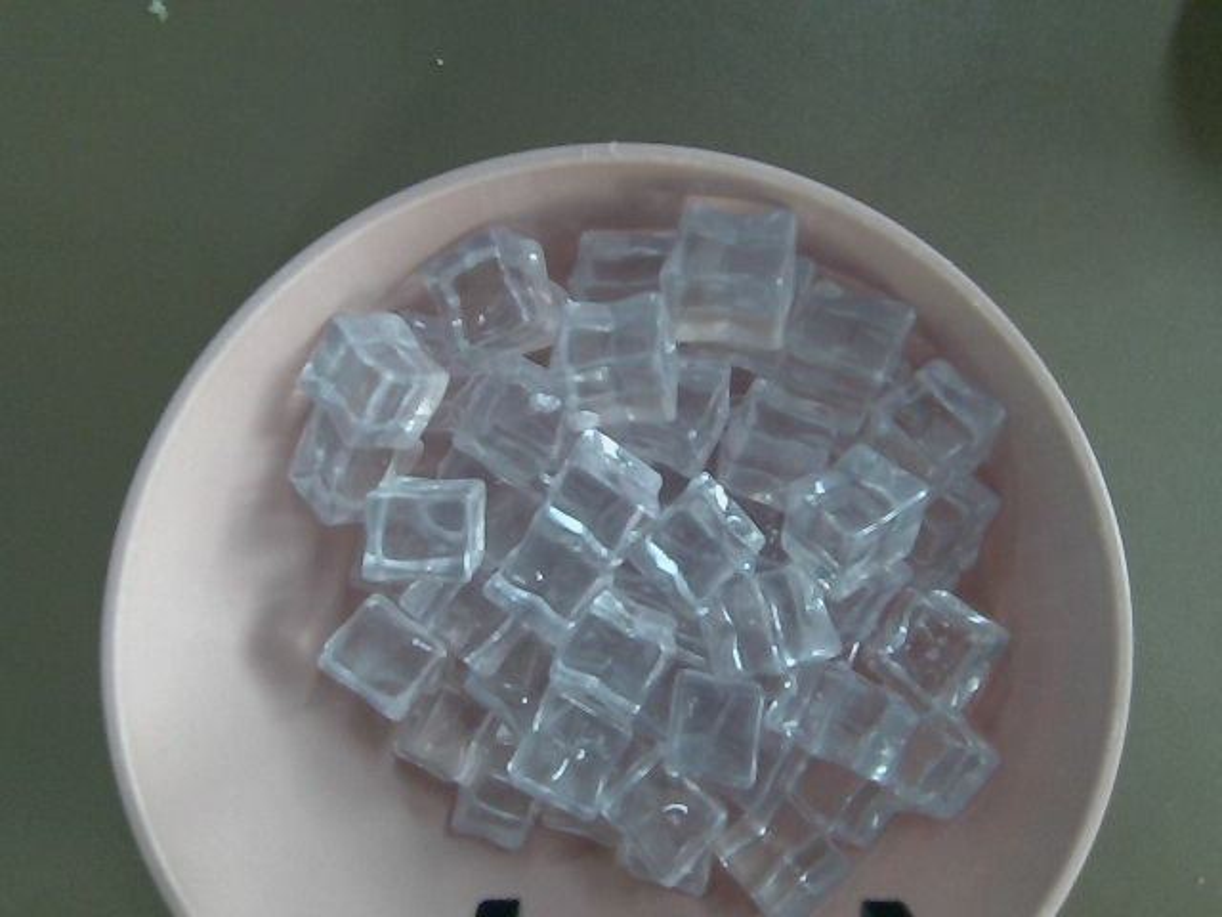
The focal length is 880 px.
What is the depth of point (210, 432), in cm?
18.2
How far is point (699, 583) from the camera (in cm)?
20.5
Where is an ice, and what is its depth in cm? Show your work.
Location: (371, 373)
Endpoints: (316, 348), (432, 411)
Apparent span = √((432 - 316)² + (411 - 348)²) = 132 px
Actual span ≈ 2.9 cm
Distance from the camera = focal length × actual span / apparent span = 880 × 2.9 / 132 = 19.3 cm
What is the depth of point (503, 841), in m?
0.241
